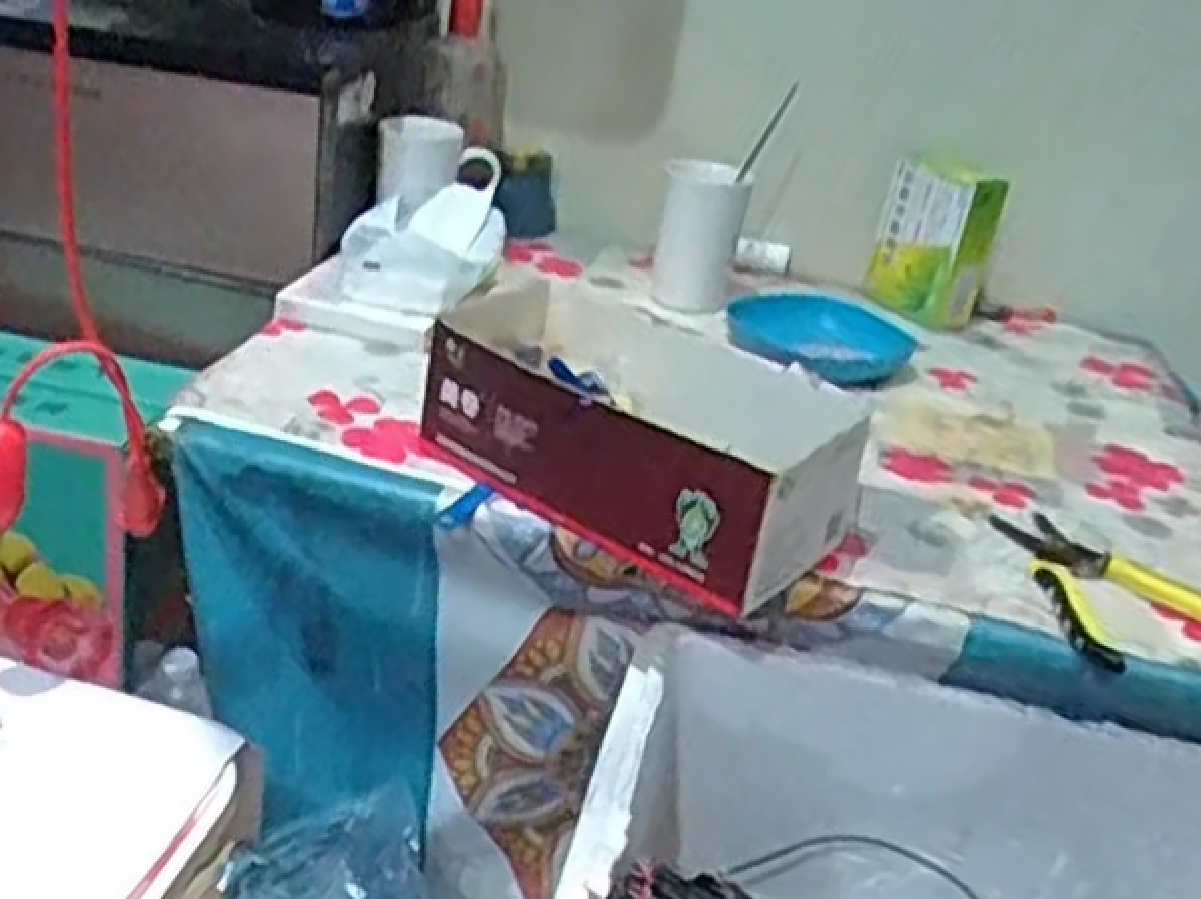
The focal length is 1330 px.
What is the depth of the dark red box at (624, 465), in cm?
83.0
